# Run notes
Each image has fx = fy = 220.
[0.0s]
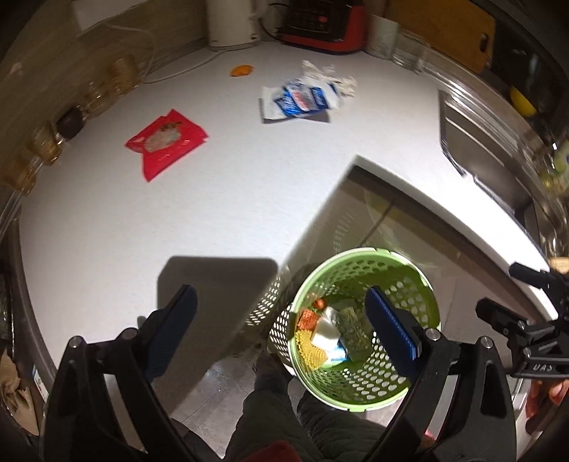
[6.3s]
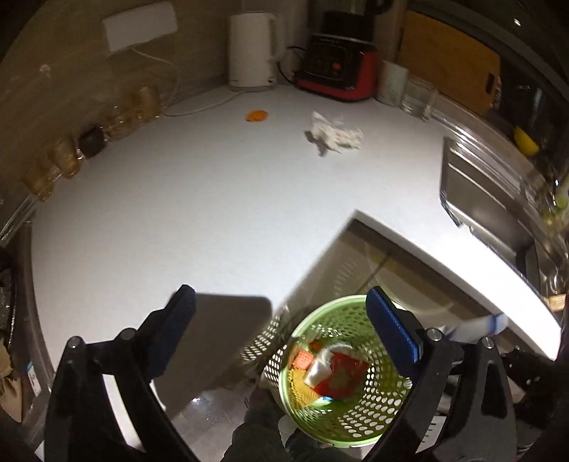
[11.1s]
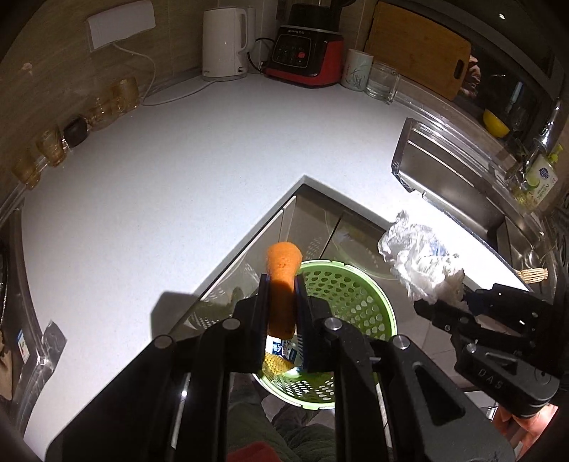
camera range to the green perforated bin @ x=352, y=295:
43 cm
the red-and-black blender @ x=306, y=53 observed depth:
45 cm
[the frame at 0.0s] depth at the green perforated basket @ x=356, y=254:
35 cm
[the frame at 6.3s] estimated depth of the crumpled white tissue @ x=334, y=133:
32 cm
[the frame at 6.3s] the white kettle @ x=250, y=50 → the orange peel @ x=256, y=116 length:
25 cm
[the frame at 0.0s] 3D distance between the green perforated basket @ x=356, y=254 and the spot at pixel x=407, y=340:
29 cm
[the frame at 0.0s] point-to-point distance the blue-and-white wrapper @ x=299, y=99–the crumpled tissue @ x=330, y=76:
10 cm
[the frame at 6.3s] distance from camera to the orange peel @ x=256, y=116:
40 cm
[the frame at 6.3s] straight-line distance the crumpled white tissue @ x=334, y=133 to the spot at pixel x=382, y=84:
39 cm
